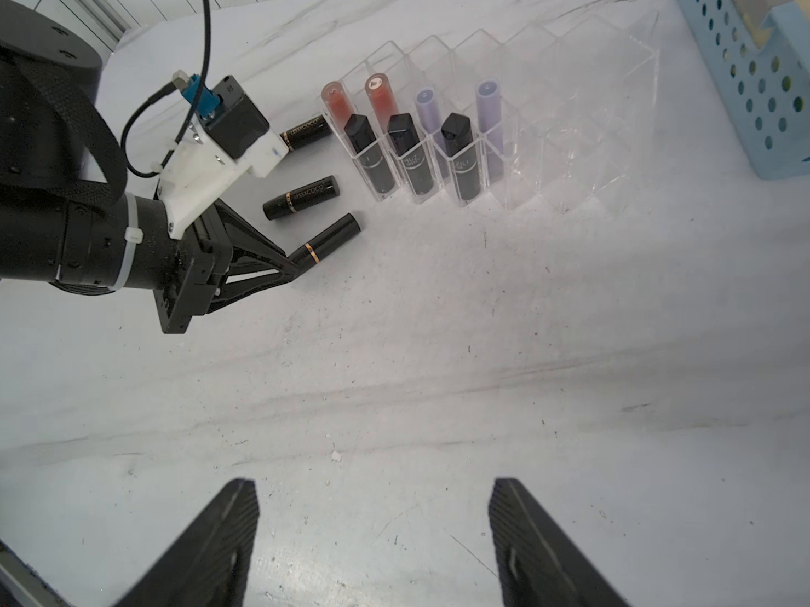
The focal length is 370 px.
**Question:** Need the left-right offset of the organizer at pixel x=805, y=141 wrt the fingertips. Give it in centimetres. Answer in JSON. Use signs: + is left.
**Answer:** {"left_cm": -24.8}

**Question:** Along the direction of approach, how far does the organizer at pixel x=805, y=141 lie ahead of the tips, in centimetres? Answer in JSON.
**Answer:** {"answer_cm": 16.4}

